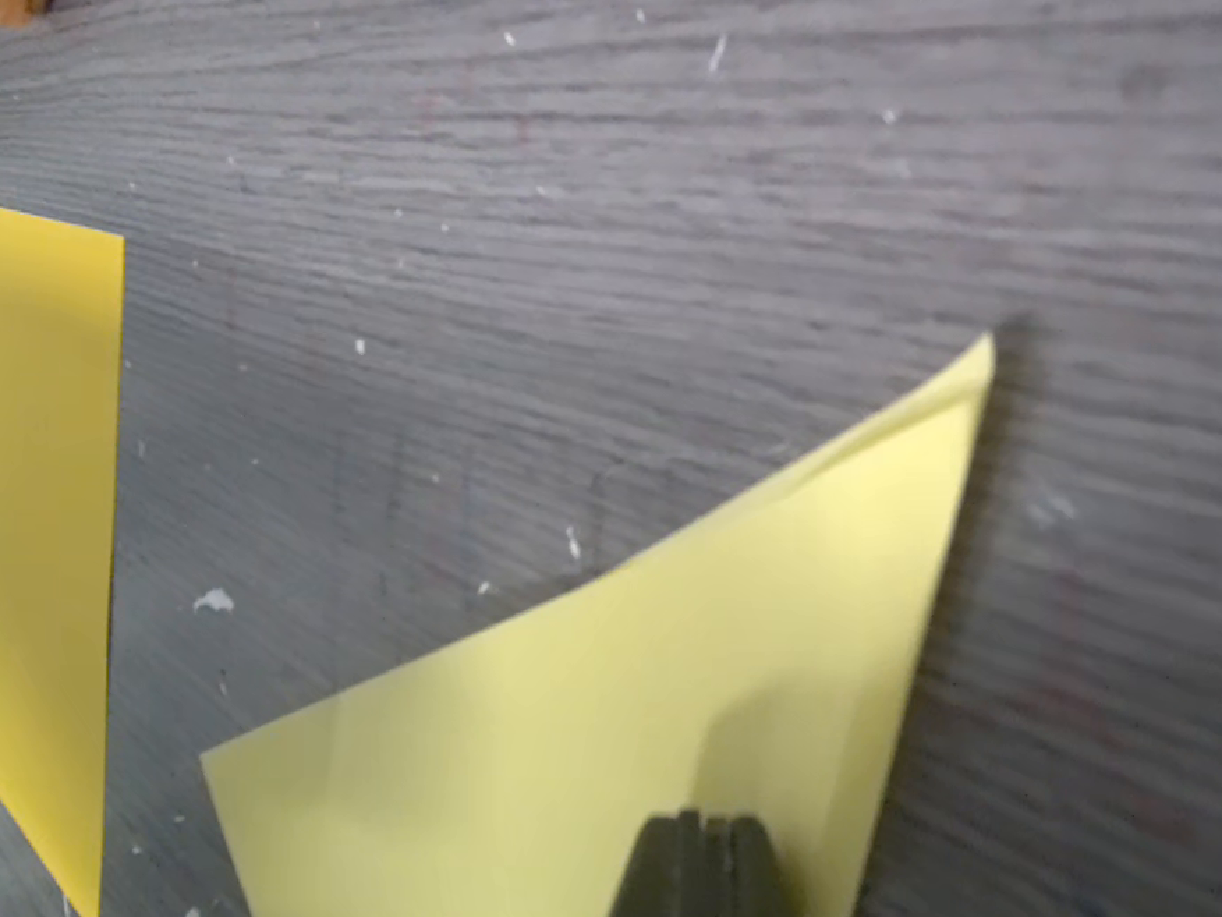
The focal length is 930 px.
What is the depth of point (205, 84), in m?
0.167
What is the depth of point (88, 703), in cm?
20.9
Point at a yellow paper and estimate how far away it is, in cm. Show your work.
Location: (24, 276)
Opposite edges: (11, 814), (26, 214)
Size in the image = sqrt((26 - 11)^2 + (814 - 214)^2) = 600 px
Actual size: about 14.4 cm
Distance = focal length * actual size / size in the image = 930 * 14.4 / 600 = 22.3 cm
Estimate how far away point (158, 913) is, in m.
0.190
